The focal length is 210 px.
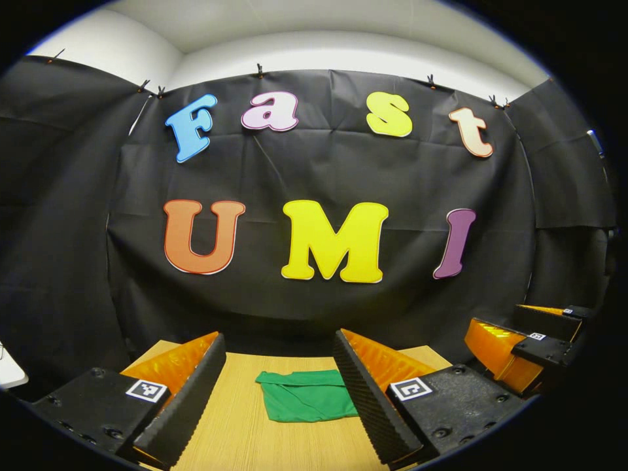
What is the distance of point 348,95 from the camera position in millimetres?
696

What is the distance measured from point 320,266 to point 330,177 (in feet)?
1.121

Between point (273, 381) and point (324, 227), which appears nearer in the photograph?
point (273, 381)

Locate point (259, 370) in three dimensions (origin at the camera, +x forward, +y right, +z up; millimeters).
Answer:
(493, -146, -464)

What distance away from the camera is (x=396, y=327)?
727 mm

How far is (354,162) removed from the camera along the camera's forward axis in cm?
69.9

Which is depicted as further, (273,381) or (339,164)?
(339,164)

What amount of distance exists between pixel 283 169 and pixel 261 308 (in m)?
0.550

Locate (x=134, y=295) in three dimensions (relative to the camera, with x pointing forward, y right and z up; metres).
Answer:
(0.555, -0.680, -0.267)

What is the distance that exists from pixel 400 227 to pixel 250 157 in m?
0.598

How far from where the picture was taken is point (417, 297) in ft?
2.329

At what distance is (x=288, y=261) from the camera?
0.683 metres

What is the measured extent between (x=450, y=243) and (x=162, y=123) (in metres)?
1.314

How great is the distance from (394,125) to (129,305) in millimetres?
1368

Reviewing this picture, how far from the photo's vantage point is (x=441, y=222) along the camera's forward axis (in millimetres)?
689

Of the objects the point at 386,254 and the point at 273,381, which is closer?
the point at 273,381

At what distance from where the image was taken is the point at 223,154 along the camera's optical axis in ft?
2.174

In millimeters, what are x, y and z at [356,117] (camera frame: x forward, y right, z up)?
(700, 190, 527)

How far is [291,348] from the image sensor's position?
2.249 feet

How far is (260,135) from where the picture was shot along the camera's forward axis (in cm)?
66.9

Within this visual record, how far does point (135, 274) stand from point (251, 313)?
0.481 meters
